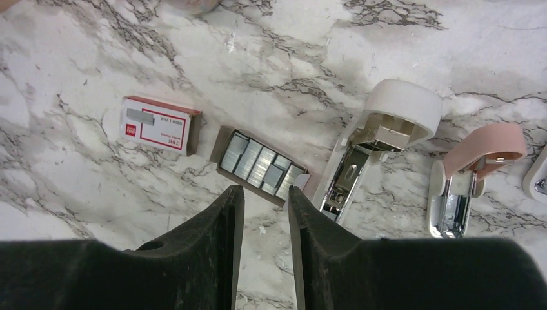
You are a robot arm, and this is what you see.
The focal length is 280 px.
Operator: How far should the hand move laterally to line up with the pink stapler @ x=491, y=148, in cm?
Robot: 11.6 cm to the right.
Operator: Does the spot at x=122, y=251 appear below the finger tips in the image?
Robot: Yes.
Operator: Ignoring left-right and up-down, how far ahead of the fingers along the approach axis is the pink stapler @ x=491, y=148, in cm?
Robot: 1.2 cm.
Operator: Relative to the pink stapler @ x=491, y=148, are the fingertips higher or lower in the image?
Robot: Lower.
